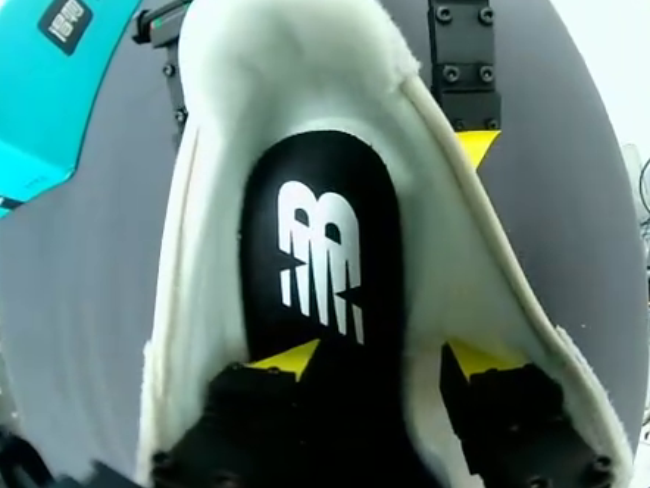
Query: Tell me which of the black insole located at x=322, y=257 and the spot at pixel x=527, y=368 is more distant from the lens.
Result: The black insole located at x=322, y=257.
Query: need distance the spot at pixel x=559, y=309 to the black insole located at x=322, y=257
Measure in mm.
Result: 123 mm.
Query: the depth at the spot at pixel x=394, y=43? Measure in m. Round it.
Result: 0.06 m.
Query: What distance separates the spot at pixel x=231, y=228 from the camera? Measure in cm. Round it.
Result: 10 cm.
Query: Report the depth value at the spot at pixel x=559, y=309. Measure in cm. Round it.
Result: 12 cm.
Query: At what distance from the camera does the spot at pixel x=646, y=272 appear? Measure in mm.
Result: 110 mm.
